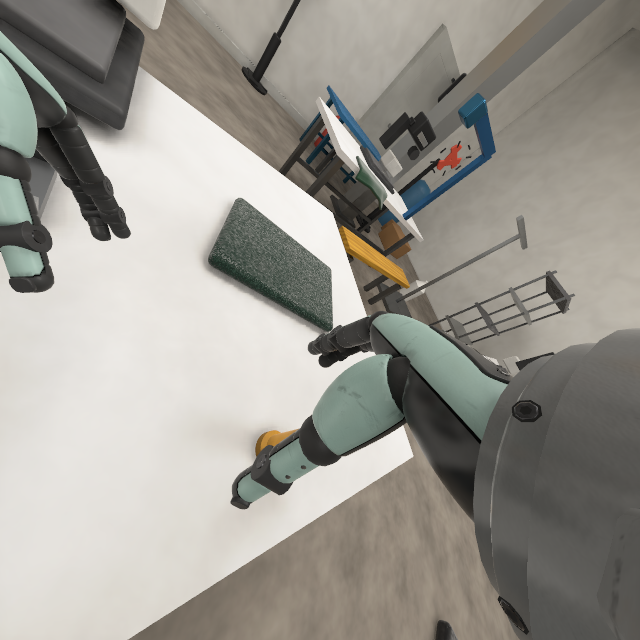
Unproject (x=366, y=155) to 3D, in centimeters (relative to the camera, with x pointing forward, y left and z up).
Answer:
(252.5, -50.3, 178.1)

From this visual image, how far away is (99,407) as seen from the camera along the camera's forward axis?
0.262 meters

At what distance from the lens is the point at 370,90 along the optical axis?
4038 millimetres

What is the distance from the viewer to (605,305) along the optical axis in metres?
3.736

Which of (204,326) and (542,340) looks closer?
(204,326)

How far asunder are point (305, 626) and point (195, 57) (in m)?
4.577

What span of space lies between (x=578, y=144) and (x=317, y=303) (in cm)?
676.8

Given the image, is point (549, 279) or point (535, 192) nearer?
point (549, 279)

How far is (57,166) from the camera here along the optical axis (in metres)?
0.152

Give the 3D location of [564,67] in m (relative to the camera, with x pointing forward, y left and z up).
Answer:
(4.351, -4.561, 4.710)

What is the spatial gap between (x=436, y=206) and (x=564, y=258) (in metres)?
2.861

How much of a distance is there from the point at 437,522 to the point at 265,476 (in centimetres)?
269.1

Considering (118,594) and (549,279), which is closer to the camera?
(118,594)

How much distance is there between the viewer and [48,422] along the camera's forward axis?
0.232m

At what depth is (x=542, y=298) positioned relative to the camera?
426.1 centimetres

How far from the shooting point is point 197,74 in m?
2.380

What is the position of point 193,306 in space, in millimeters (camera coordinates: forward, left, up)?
(394, 214, 23)

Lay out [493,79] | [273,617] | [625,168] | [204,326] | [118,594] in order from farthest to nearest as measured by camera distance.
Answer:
[625,168], [493,79], [273,617], [204,326], [118,594]

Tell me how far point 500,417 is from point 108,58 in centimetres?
69.1

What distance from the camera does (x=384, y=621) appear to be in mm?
1249

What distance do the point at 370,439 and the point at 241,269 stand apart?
1.481 feet

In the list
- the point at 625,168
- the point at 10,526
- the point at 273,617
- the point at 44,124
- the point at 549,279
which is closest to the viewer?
the point at 44,124

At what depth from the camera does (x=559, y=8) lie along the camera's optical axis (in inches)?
82.11
